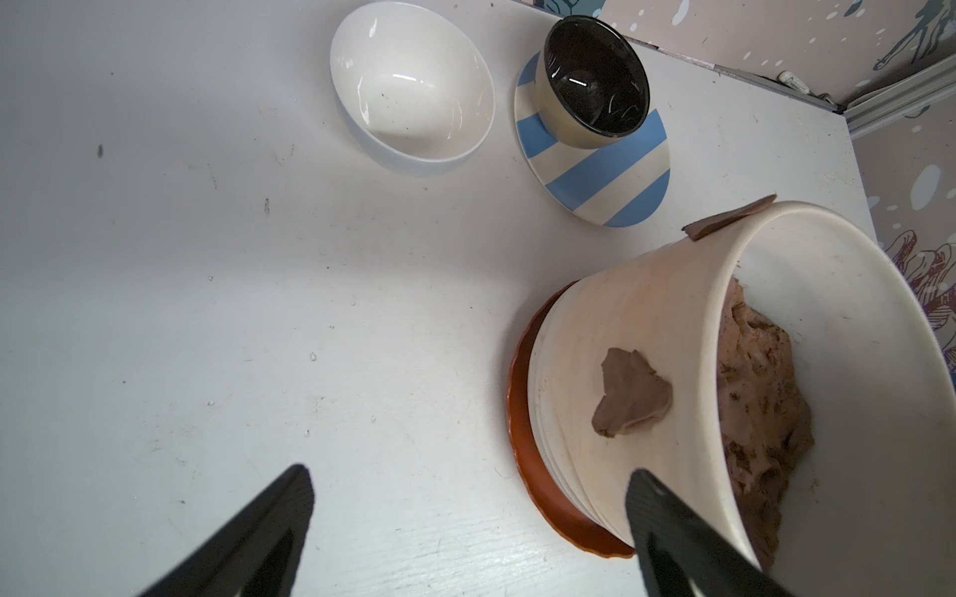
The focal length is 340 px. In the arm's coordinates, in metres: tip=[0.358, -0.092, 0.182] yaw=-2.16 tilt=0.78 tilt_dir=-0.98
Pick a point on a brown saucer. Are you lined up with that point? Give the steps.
Brown saucer: pixel (589, 536)
Spot straight below the gripper: (392, 417)
Offset right in the picture ≈ 0.165 m
Offset up in the picture ≈ -0.093 m
Picture right, in the arm's axes = (cos(yaw), sin(yaw)) = (cos(-2.16), sin(-2.16)) = (-0.556, -0.831)
Picture up, in the arm's axes = (-sin(yaw), cos(yaw)) = (0.831, -0.556)
Move = offset right · picture right + offset up · picture up = 0.165 · (-0.556, -0.831) + (-0.093) · (0.831, -0.556) = (-0.169, -0.085) m
New position = tip + move = (0.358, -0.092) + (-0.169, -0.085) = (0.189, -0.177) m
Length of the move = √((-0.169)² + (-0.085)²) = 0.189 m
Lined up (within 0.02 m)? 0.189 ≥ 0.02, so no
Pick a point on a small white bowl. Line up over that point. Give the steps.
Small white bowl: pixel (406, 67)
Spot straight below the gripper: (392, 417)
Offset right in the picture ≈ -0.007 m (as if seen from straight overhead; perspective puts the point's pixel right of the landing spot)
Offset up in the picture ≈ 0.255 m
Picture right, in the arm's axes = (cos(yaw), sin(yaw)) = (cos(-2.16), sin(-2.16)) = (-0.556, -0.831)
Picture up, in the arm's axes = (-sin(yaw), cos(yaw)) = (0.831, -0.556)
Move = offset right · picture right + offset up · picture up = -0.007 · (-0.556, -0.831) + 0.255 · (0.831, -0.556) = (0.216, -0.136) m
New position = tip + move = (0.358, -0.092) + (0.216, -0.136) = (0.574, -0.228) m
Length of the move = √(0.216² + (-0.136)²) = 0.255 m
Lined up to begin with (within 0.02 m)? 0.255 ≥ 0.02, so no
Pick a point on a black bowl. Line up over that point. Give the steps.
Black bowl: pixel (595, 73)
Spot straight below the gripper: (392, 417)
Offset right in the picture ≈ 0.176 m
Offset up in the picture ≈ 0.300 m
Picture right, in the arm's axes = (cos(yaw), sin(yaw)) = (cos(-2.16), sin(-2.16)) = (-0.556, -0.831)
Picture up, in the arm's axes = (-sin(yaw), cos(yaw)) = (0.831, -0.556)
Move = offset right · picture right + offset up · picture up = 0.176 · (-0.556, -0.831) + 0.300 · (0.831, -0.556) = (0.151, -0.313) m
New position = tip + move = (0.358, -0.092) + (0.151, -0.313) = (0.509, -0.405) m
Length of the move = √(0.151² + (-0.313)²) = 0.348 m
Lined up to begin with (within 0.02 m)? 0.348 ≥ 0.02, so no
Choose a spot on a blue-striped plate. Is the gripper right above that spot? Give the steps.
Blue-striped plate: pixel (609, 183)
Spot straight below the gripper: (392, 417)
Offset right in the picture ≈ 0.218 m
Offset up in the picture ≈ 0.218 m
Picture right, in the arm's axes = (cos(yaw), sin(yaw)) = (cos(-2.16), sin(-2.16)) = (-0.556, -0.831)
Picture up, in the arm's axes = (-sin(yaw), cos(yaw)) = (0.831, -0.556)
Move = offset right · picture right + offset up · picture up = 0.218 · (-0.556, -0.831) + 0.218 · (0.831, -0.556) = (0.060, -0.302) m
New position = tip + move = (0.358, -0.092) + (0.060, -0.302) = (0.418, -0.394) m
Length of the move = √(0.060² + (-0.302)²) = 0.308 m
Lined up (within 0.02 m)? 0.308 ≥ 0.02, so no
